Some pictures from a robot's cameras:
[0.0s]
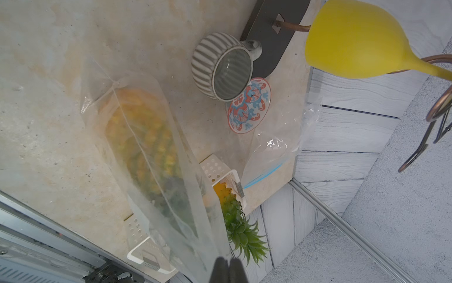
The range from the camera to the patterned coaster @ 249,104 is 45.2 cm.
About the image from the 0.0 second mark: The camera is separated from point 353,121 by 59.5 cm.
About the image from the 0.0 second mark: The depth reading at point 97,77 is 28.6 cm.
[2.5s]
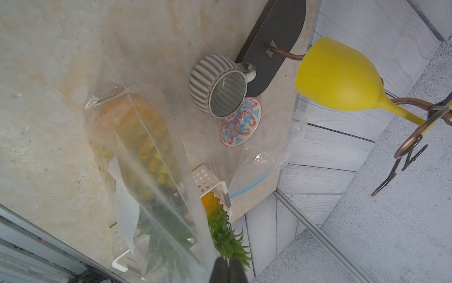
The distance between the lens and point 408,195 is 53.0 cm.
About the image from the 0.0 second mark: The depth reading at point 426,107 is 44.6 cm.
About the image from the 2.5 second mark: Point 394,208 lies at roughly 57.5 cm from the camera.
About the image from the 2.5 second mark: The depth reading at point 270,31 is 41.8 cm.
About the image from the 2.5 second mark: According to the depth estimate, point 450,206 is 46.7 cm from the camera.
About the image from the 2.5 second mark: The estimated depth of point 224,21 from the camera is 36.3 cm.
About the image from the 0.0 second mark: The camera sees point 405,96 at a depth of 46.8 cm.
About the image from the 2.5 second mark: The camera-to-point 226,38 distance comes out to 38.4 cm.
